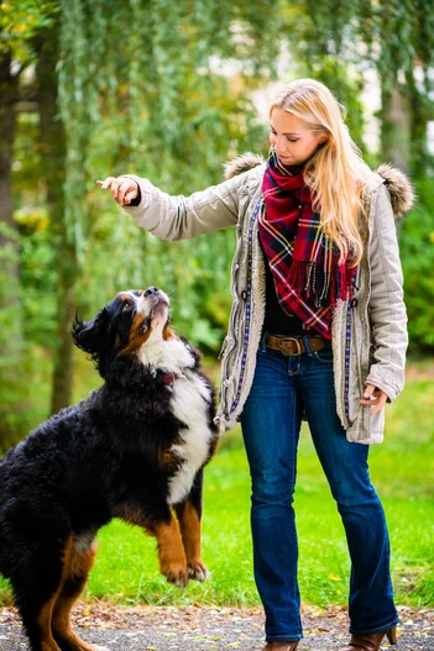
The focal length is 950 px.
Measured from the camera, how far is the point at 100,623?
15.3 ft

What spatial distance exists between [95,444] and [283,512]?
0.78 metres

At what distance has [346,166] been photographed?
3.43 metres

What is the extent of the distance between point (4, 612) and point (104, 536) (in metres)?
1.57

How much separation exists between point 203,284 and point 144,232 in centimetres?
454

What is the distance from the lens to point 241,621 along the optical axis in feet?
15.3

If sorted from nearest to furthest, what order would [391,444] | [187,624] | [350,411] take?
[350,411], [187,624], [391,444]

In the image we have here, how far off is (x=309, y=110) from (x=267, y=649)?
1994mm

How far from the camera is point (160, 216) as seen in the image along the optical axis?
3672 mm

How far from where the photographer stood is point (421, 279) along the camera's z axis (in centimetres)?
1334

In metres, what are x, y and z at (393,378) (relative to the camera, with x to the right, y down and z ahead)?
(0.64, 0.19, 3.44)

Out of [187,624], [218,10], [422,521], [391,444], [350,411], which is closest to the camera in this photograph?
[350,411]

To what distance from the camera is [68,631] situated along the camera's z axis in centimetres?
391

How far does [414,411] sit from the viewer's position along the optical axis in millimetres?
11904

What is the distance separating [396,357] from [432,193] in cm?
914

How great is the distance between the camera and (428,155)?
35.5 feet

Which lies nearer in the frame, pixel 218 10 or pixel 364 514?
pixel 364 514

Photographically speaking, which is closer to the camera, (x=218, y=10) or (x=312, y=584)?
(x=312, y=584)

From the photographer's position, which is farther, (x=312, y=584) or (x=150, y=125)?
(x=150, y=125)

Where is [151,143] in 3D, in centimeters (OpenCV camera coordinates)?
(-53, -147, 774)

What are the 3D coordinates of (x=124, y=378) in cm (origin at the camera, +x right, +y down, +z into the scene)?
(-37, 21, 376)

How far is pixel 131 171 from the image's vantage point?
7.82 metres

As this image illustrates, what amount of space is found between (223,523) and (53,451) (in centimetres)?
297
